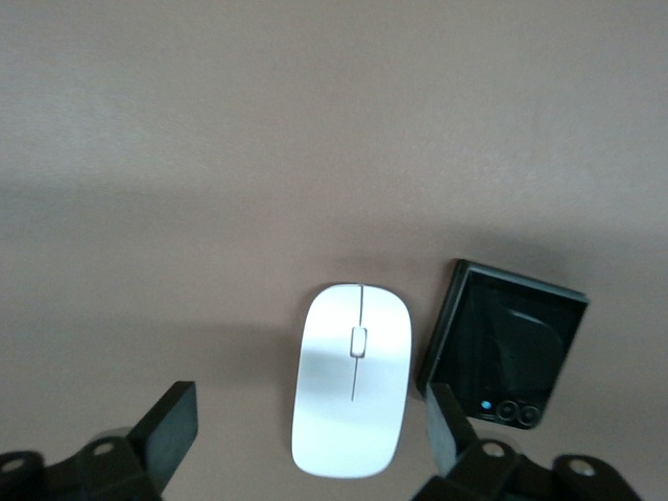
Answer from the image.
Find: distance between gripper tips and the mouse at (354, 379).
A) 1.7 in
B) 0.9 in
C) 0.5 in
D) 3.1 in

A

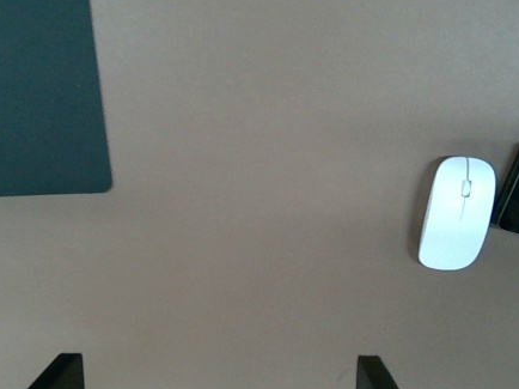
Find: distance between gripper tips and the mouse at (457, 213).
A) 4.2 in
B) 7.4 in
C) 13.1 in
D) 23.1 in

C

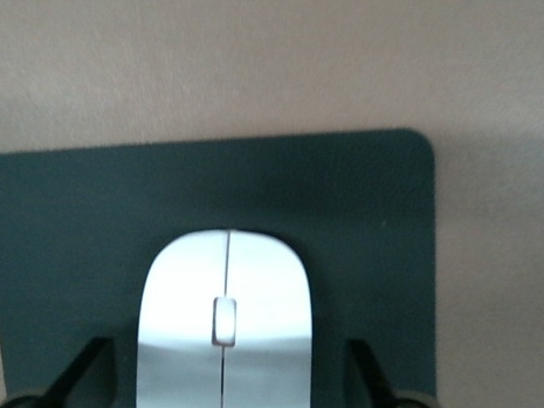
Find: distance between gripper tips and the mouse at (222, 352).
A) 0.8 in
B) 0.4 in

A

